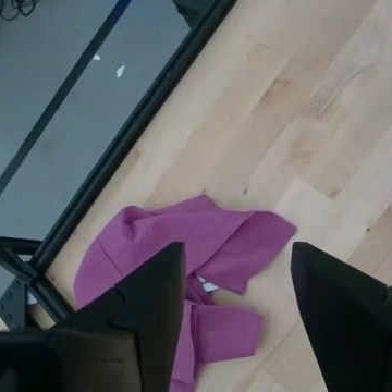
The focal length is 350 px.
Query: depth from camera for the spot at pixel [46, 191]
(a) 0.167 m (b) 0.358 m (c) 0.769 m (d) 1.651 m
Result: d
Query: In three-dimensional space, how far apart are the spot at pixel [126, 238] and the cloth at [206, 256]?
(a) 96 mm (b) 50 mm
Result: a
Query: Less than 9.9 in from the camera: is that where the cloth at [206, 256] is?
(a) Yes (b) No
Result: b
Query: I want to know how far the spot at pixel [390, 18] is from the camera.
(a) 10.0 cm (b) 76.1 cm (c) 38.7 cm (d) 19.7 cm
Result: c
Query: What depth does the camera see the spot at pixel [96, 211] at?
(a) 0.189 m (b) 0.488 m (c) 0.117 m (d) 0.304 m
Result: b
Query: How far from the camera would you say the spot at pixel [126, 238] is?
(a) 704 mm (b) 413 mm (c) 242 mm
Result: b
